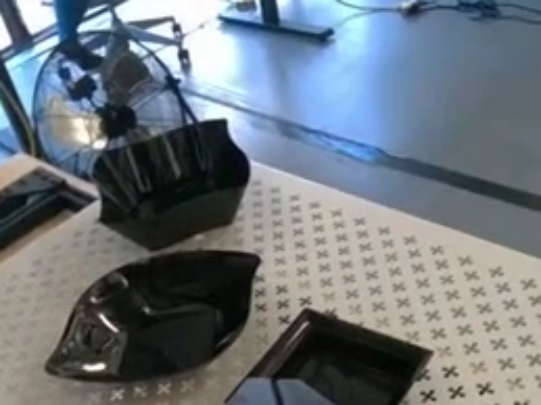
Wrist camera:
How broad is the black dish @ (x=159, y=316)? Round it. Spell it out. Three inches.
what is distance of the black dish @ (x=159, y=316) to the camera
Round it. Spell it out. Twelve inches.
